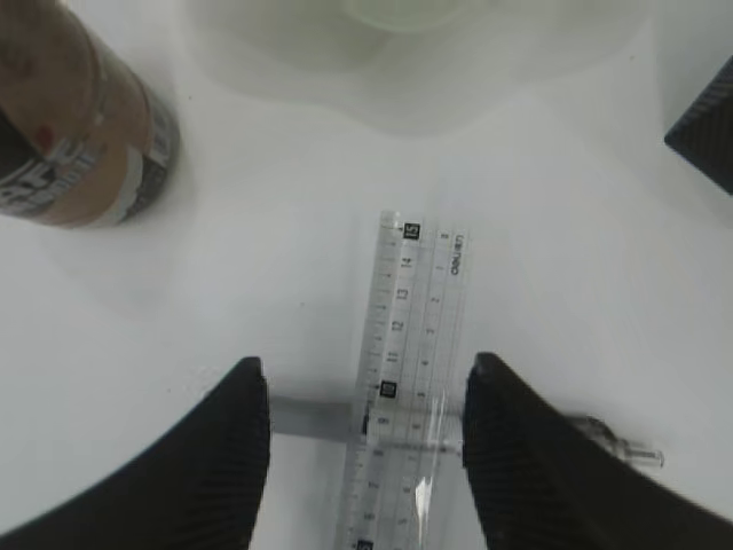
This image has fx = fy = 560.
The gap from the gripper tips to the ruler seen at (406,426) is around 7 centimetres.
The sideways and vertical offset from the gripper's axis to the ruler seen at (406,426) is 1 centimetre to the right and 5 centimetres down.
